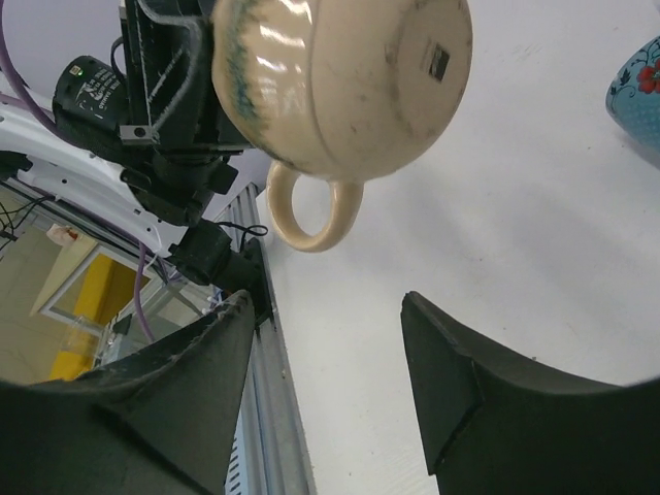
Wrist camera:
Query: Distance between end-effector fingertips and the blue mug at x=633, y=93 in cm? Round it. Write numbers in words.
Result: Thirty centimetres
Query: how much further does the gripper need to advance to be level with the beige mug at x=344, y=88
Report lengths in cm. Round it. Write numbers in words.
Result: Five centimetres
